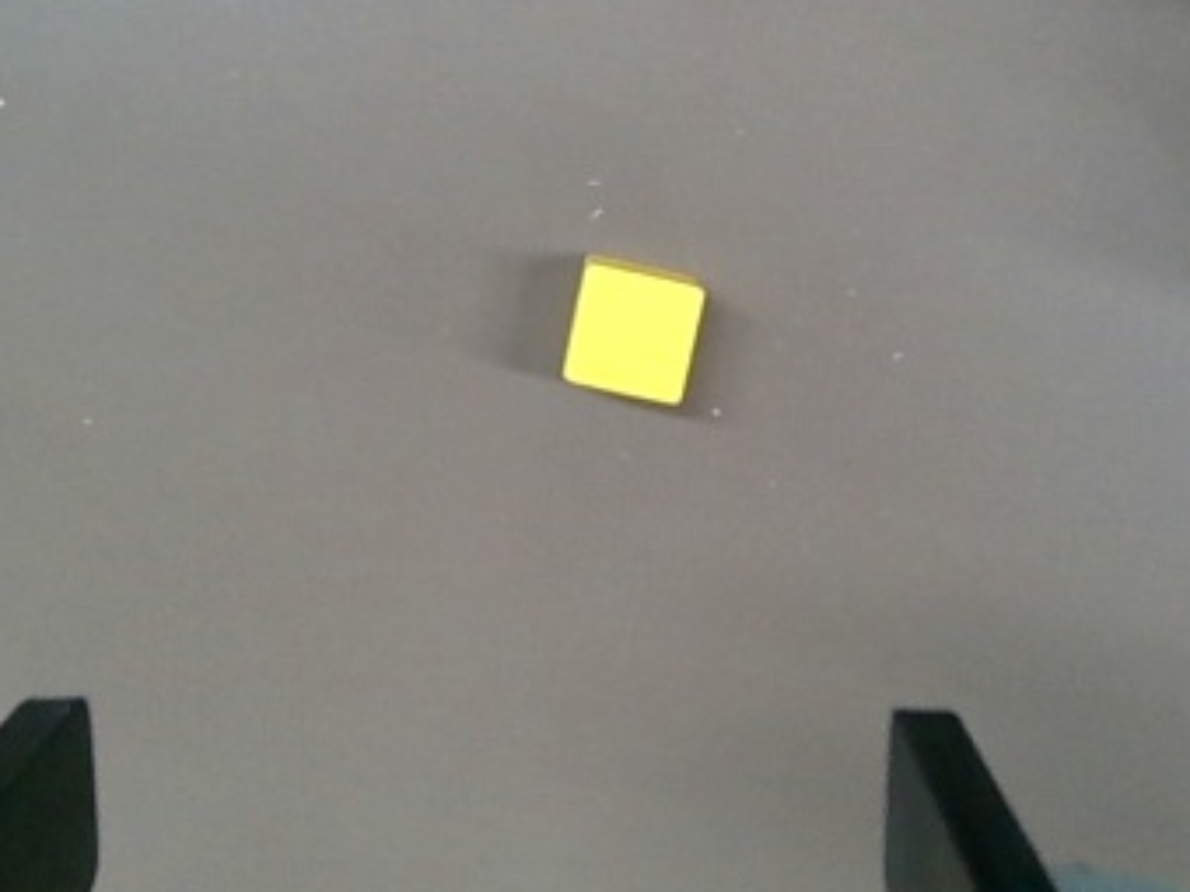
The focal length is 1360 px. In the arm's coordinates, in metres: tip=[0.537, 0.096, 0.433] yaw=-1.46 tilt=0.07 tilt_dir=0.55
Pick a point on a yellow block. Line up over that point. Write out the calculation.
Yellow block: pixel (635, 330)
Where the gripper would land: (590, 346)
Offset right in the picture ≈ 0.019 m
Offset up in the picture ≈ 0.007 m
Picture right, in the arm's axes = (cos(yaw), sin(yaw)) = (cos(-1.46), sin(-1.46)) = (0.111, -0.994)
Picture up, in the arm's axes = (-sin(yaw), cos(yaw)) = (0.994, 0.111)
Move = offset right × picture right + offset up × picture up = 0.019 × (0.111, -0.994) + 0.007 × (0.994, 0.111) = (0.009, -0.018) m
New position = tip + move = (0.537, 0.096) + (0.009, -0.018) = (0.546, 0.078) m
Length of the move = √(0.009² + (-0.018)²) = 0.02012 m
Lined up before the move (within 0.02 m)? 0.02012 ≥ 0.02, so no
